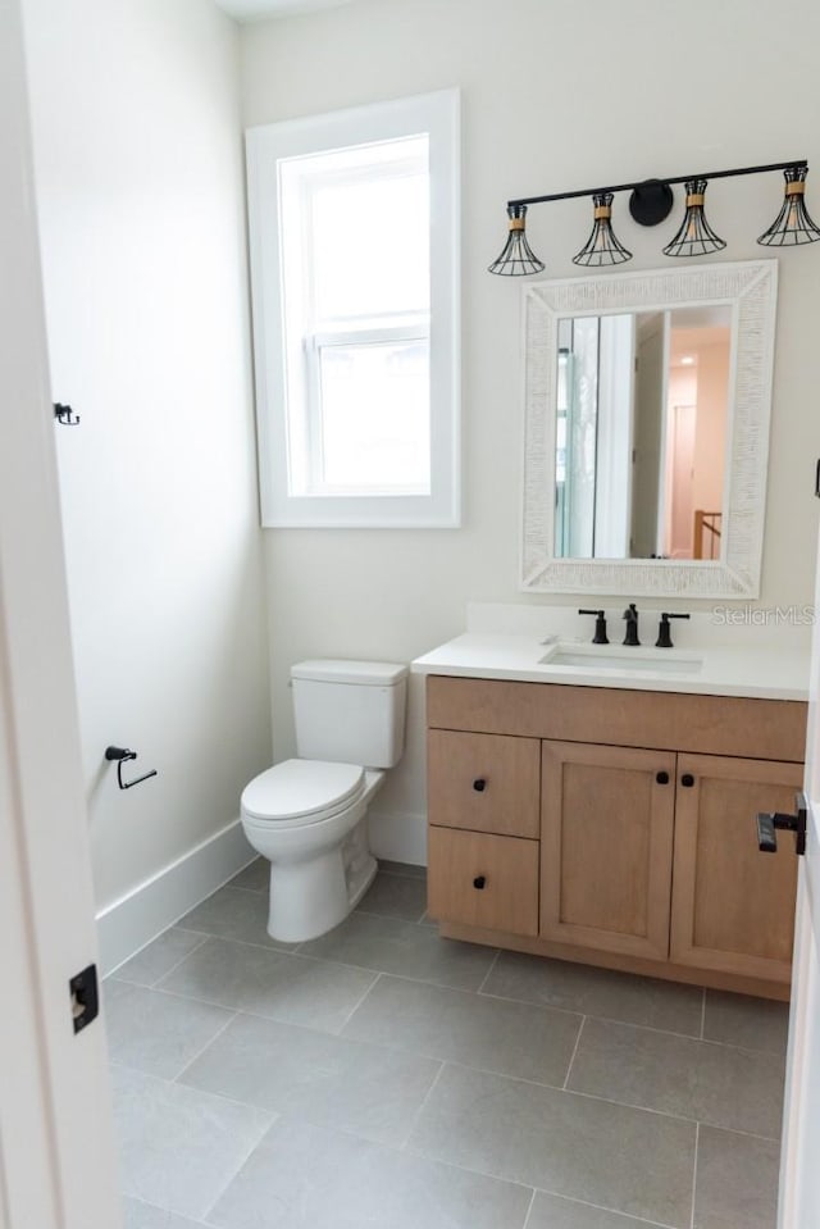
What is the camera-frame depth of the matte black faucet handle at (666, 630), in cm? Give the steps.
Opposite edges: (668, 612), (668, 649)
Real size across the view ≈ 11.3 cm
Size in pixels = 649 − 612 = 37 px
Focal length ≈ 800 px
Depth = focal length × real size / size in pixels = 800 × 11.3 / 37 = 244.3 cm
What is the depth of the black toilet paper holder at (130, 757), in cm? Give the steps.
Opposite edges: (110, 745), (132, 789)
Real size across the view ≈ 13.9 cm
Size in pixels = √((132 − 110)² + (789 − 745)²) = 49 px
Depth = focal length × real size / size in pixels = 800 × 13.9 / 49 = 226.9 cm
